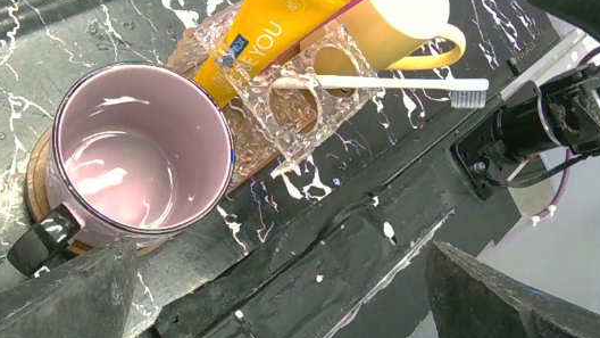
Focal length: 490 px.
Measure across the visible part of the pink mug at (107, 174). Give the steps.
True size ~ 7.8 cm
Opposite edges: (49, 154), (210, 210)
Size in pixels = sqrt((210 - 49)**2 + (210 - 154)**2) = 170 px
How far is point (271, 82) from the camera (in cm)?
29.4
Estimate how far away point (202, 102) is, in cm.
26.5
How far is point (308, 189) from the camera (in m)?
0.423
